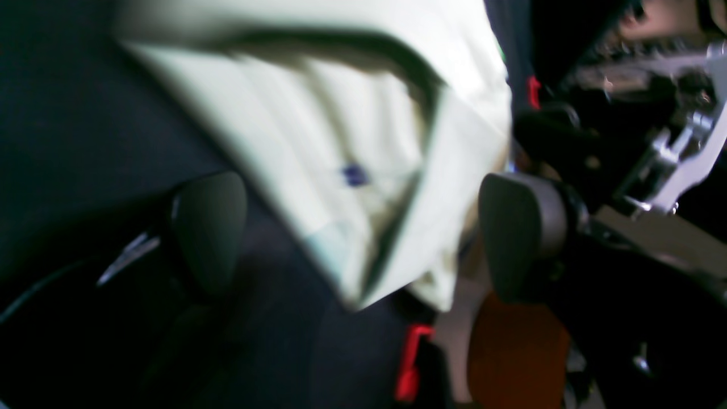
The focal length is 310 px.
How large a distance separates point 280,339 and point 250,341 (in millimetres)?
16

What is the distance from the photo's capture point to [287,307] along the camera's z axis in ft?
0.488

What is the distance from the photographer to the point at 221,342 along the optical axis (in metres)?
0.127

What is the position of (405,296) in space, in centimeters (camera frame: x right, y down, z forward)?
(2.7, 6.6, 23.1)

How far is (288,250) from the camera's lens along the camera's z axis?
0.145 meters

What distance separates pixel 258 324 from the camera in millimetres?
138

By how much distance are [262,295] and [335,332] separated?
0.057 meters

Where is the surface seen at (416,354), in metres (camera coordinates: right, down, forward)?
(0.037, 0.117, 0.246)

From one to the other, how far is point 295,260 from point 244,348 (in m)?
0.043

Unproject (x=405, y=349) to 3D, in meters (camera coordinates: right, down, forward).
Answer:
(0.028, 0.110, 0.240)

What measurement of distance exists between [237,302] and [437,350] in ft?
0.572

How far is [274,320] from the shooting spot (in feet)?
0.473

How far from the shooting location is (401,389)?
236 mm

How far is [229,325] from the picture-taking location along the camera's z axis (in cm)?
12.8

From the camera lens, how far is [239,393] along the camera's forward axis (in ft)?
0.445

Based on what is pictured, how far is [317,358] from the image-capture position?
6.62 inches
